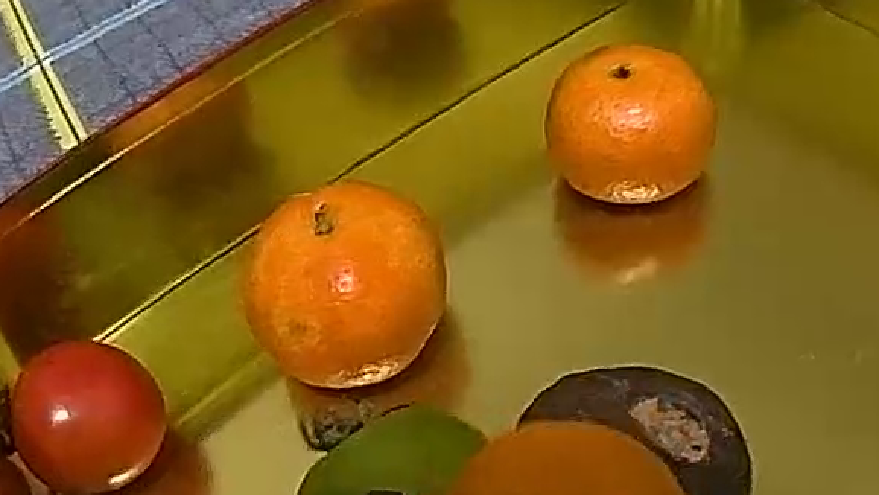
> If I want to set a napkin beside the green fruit near (409, 451) on the side facing the dark brown fruit near (647, 402), which side of the green fruit near (409, 451) is that in the image, right or left?
(1) right
(2) left
1
> Excluding the object nearer the right edge of the view, which one remains, the dark brown fruit near (647, 402) or the round orange near (342, 265)?
(1) the dark brown fruit
(2) the round orange
2
> Were the photo printed and hung upside down on a wall, which of the dark brown fruit near (647, 402) or the round orange near (342, 265) would be seen nearer the ceiling?
(1) the dark brown fruit
(2) the round orange
1
